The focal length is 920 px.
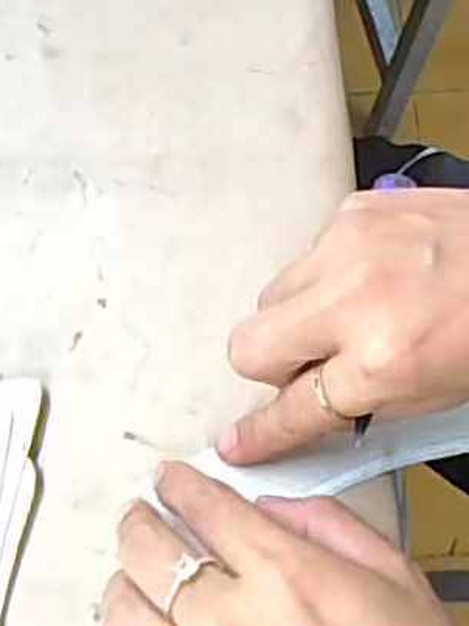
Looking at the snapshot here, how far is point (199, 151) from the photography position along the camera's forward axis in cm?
37.4

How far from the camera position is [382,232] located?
0.964 feet

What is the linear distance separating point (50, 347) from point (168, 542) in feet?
0.34

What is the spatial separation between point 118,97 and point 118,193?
45 mm

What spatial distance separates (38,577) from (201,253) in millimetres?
129

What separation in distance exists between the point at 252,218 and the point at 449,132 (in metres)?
0.94

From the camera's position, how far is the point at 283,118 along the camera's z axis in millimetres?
378

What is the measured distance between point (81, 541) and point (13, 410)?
0.170 ft

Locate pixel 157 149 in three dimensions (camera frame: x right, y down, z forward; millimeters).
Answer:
(-32, -68, 374)

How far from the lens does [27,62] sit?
386 mm

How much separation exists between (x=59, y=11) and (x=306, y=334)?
199mm

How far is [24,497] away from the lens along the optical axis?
0.33m

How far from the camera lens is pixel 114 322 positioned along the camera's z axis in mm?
357

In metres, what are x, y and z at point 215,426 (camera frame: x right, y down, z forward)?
(-0.007, 0.041, 0.344)

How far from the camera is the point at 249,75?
0.39 m

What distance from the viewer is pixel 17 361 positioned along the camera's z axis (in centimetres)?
35.3

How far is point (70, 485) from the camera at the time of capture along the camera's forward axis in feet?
1.12

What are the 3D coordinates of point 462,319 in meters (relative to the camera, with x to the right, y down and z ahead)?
(0.070, 0.001, 0.283)
